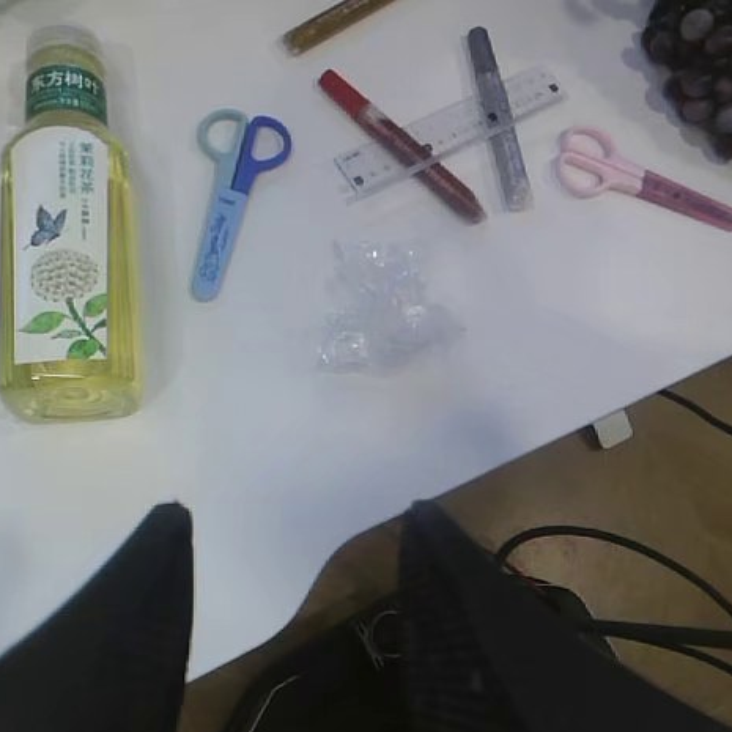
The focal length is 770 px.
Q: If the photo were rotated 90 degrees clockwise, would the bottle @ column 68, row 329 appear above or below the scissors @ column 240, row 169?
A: above
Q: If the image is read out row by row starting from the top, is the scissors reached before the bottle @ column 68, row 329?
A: yes
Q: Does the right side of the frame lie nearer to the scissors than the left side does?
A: no
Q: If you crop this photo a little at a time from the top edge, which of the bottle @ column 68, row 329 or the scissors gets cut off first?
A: the scissors
